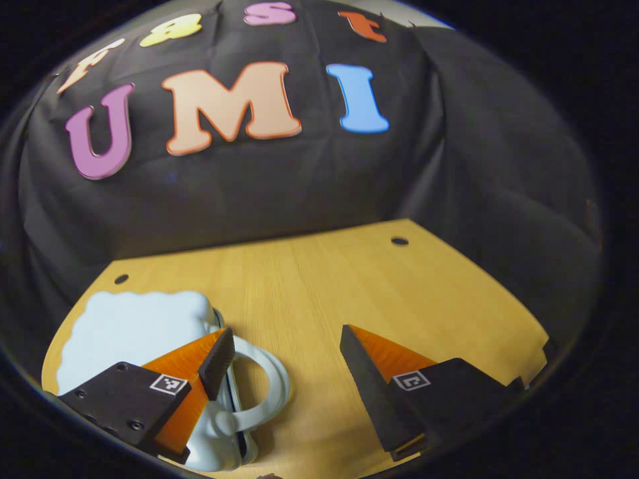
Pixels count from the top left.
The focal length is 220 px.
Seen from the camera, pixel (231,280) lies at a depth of 45.9 cm.
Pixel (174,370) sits 6.8 cm from the camera.
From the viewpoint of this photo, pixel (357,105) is 52.6 cm away.
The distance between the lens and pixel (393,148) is 63.2 cm.
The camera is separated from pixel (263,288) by 43.5 cm.
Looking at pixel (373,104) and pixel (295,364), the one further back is pixel (373,104).
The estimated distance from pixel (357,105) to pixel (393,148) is 20.2 cm.
